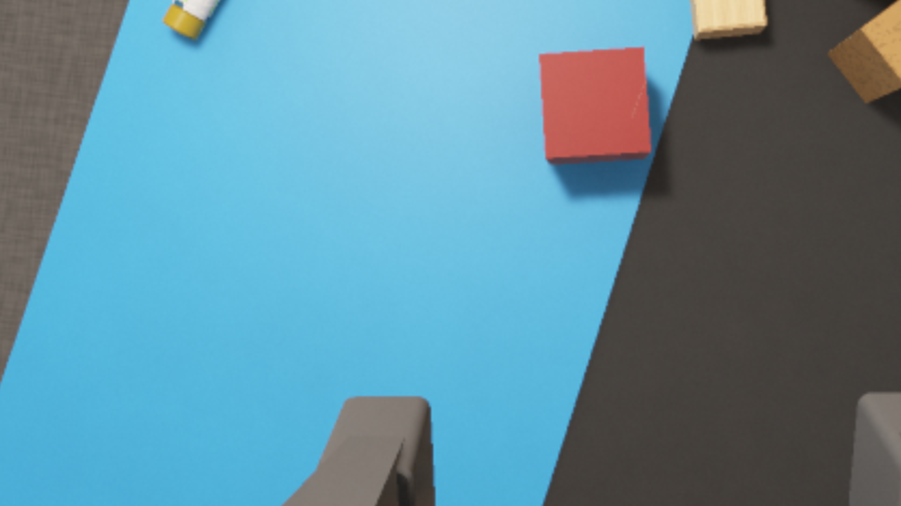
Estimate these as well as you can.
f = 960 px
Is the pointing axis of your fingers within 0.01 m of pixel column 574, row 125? No
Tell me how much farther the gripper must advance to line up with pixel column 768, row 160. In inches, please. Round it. 12 in
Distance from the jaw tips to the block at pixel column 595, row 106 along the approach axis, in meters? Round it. 0.27 m
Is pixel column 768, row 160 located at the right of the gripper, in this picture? Yes
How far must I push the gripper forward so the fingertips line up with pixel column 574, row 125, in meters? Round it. 0.27 m
